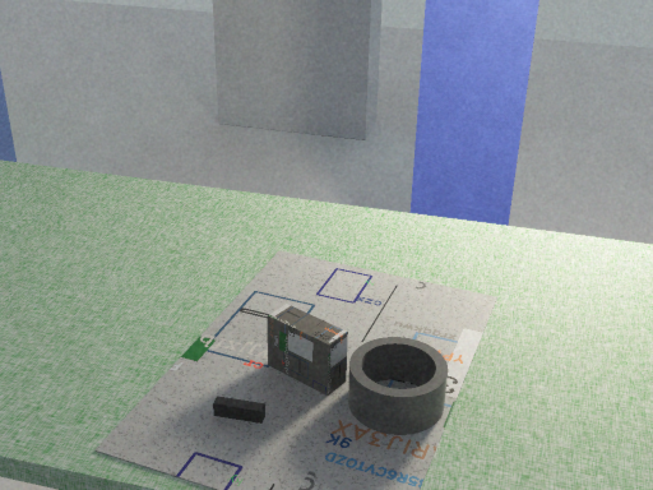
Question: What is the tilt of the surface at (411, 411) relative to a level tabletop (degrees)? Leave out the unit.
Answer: 90

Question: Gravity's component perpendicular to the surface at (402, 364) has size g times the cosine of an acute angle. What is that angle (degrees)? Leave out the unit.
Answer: 90

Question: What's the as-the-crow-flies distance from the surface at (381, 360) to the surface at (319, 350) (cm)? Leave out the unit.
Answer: 7.5

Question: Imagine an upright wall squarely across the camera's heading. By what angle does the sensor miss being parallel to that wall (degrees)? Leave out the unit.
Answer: 29

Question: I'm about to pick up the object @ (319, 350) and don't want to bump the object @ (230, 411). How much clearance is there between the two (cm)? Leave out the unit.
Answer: 6.4

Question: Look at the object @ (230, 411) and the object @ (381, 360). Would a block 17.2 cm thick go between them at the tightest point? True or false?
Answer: false

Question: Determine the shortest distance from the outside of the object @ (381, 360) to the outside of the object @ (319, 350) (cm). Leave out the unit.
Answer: 1.1

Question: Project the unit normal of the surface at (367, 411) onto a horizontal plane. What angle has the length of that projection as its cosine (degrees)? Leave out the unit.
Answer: 0

